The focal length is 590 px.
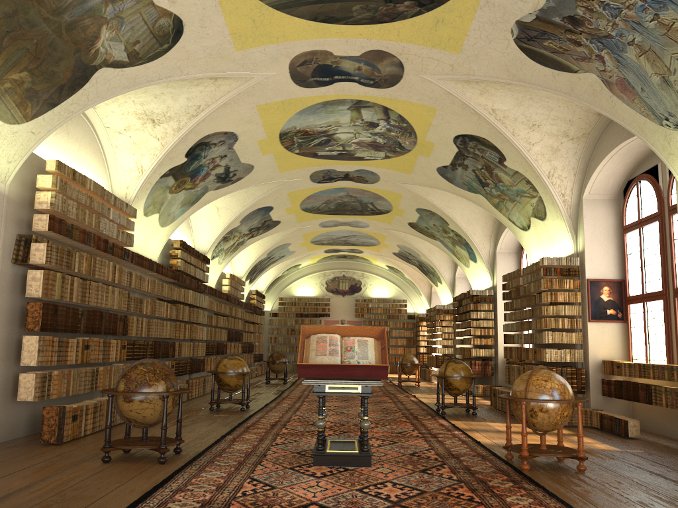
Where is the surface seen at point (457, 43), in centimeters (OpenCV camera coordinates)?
(218, -408, 1079)

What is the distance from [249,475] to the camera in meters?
7.40

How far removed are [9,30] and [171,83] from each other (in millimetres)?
4127

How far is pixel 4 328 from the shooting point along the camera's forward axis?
383 inches

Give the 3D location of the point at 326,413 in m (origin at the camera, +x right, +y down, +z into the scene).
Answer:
(-0.21, 2.35, 9.33)

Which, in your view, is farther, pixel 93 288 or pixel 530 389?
pixel 93 288

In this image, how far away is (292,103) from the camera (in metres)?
14.0

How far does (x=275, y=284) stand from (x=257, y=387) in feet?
54.3

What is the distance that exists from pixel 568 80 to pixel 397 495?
769 centimetres

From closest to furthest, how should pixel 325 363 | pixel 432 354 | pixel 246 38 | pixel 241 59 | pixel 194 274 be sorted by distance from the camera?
pixel 325 363 → pixel 246 38 → pixel 241 59 → pixel 194 274 → pixel 432 354

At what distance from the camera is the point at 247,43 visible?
1097 cm

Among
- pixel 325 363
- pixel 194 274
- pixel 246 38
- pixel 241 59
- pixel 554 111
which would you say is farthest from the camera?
pixel 194 274

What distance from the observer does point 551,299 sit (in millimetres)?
13579

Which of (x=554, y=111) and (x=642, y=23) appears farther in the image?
(x=554, y=111)

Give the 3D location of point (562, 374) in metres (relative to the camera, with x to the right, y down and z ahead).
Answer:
(5.06, 2.45, 13.28)

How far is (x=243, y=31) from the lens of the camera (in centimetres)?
1055

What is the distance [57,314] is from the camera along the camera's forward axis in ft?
33.4

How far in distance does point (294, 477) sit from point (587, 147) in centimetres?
1014

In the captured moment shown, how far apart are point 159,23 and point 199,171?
21.5 ft

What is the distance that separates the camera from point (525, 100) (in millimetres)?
12404

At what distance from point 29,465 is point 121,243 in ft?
20.6

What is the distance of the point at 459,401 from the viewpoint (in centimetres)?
1862
